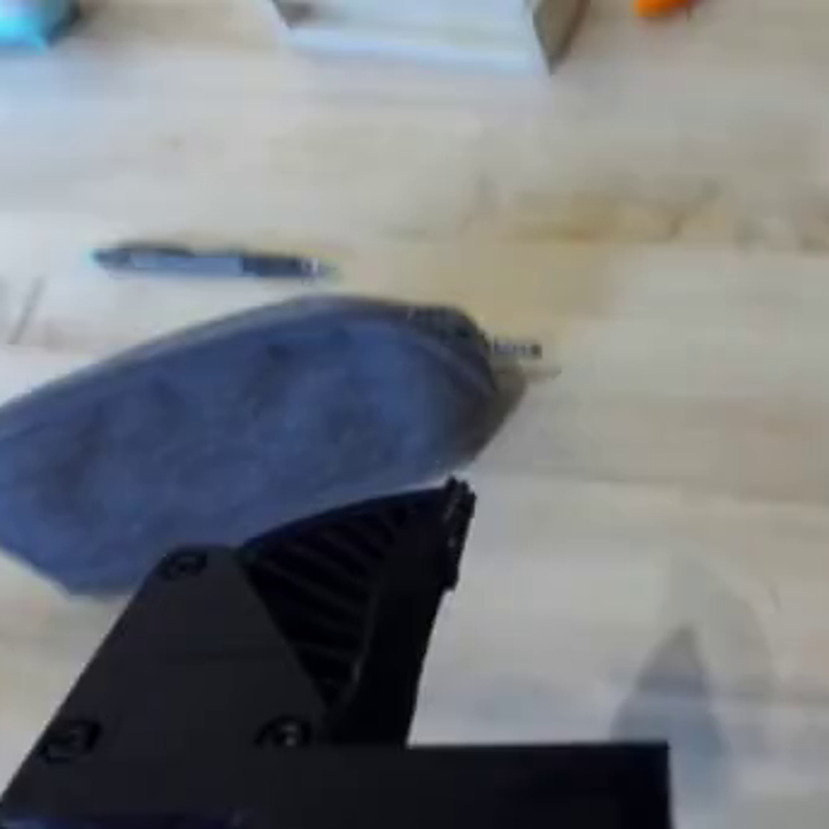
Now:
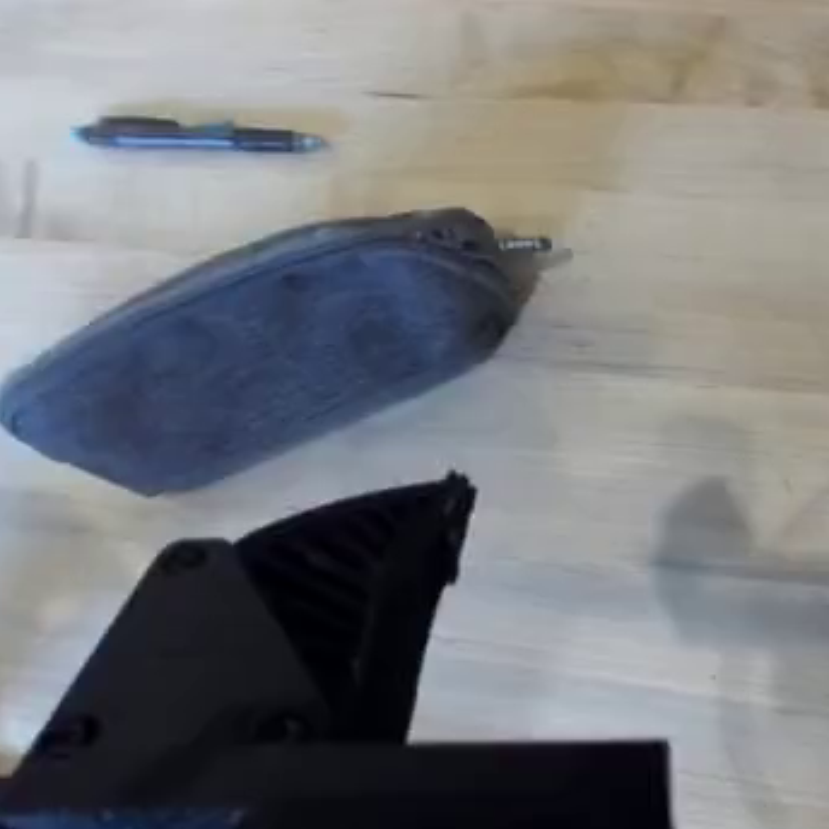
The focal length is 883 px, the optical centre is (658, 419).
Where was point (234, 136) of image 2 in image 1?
[244, 262]
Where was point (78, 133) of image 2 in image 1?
[92, 257]
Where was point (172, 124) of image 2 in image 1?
[184, 252]
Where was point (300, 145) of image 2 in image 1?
[306, 270]
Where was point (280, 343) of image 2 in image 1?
[253, 417]
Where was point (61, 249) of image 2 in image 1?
[49, 357]
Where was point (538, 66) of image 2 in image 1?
[544, 212]
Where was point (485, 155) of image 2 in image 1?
[485, 283]
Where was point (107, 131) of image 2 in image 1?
[120, 256]
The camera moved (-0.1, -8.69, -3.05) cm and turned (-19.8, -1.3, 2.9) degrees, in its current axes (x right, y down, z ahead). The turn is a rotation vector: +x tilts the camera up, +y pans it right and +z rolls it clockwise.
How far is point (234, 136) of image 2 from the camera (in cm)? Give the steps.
Match in image 1: (244, 262)
Lens distortion: small
With the camera's turn undone = (244, 262) rotated by (19.8, 1.3, -2.9) degrees = (200, -59)
Shift in y = -59 - 136 = -195 px
Pixels from centre = -59 - 419 = -478 px
Depth = (focal length * move down - pixels from centre * move ahead) / shift = (883 * (-8.69) - (-478) * (-3.05)) / (-195) = (-7673.27 - 1457.9) / (-195) = -9131.17 / (-195) = 46.8 cm
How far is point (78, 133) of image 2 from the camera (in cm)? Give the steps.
Match in image 1: (92, 257)
Lens distortion: small
With the camera's turn undone = (92, 257) rotated by (19.8, 1.3, -2.9) degrees = (33, -55)
Shift in y = -55 - 133 = -188 px
Pixels from centre = -55 - 419 = -474 px
Depth = (focal length * move down - pixels from centre * move ahead) / shift = (883 * (-8.69) - (-474) * (-3.05)) / (-188) = (-7673.27 - 1445.7) / (-188) = -9118.97 / (-188) = 48.5 cm
